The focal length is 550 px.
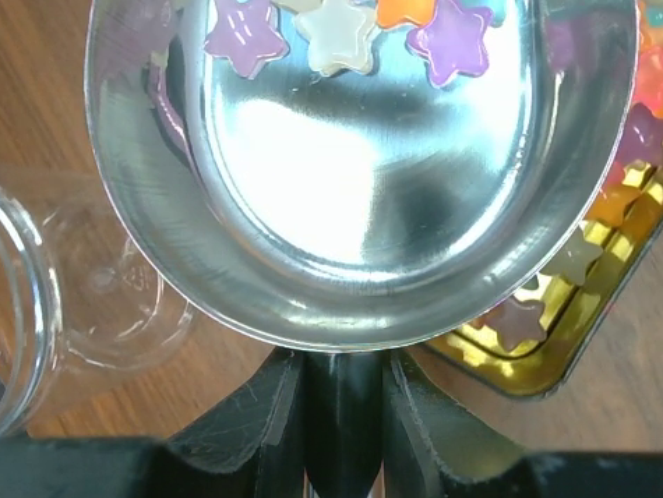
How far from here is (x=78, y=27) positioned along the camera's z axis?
239mm

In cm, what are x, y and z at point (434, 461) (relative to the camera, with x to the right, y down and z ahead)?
(1.3, 2.7, 6.7)

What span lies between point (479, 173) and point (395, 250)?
0.024m

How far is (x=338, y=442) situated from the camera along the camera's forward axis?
0.114 meters

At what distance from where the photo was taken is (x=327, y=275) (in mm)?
119

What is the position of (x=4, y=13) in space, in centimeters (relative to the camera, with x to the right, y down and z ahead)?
(-14.2, -10.2, 24.7)

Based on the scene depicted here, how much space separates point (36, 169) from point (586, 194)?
229 millimetres

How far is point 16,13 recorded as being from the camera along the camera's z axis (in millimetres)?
246

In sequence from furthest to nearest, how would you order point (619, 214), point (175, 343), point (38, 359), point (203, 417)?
point (175, 343)
point (619, 214)
point (38, 359)
point (203, 417)

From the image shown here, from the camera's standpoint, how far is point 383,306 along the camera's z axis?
11.5 centimetres

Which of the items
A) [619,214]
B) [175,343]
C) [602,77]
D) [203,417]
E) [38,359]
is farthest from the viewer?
[175,343]

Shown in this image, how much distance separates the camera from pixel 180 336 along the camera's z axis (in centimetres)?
23.6

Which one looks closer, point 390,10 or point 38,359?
point 390,10

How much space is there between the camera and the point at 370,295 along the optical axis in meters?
0.117

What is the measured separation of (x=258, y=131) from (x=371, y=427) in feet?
0.223

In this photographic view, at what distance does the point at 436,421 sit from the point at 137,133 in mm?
86

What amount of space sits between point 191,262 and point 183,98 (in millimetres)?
36

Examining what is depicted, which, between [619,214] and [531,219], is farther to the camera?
[619,214]

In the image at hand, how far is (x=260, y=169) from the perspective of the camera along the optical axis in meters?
0.121

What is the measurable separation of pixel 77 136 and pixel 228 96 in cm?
15.0

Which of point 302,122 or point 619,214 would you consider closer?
point 302,122

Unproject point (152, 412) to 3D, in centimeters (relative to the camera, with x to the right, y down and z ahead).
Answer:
(-7.9, 7.2, 24.1)

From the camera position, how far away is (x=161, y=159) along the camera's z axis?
12.1 cm
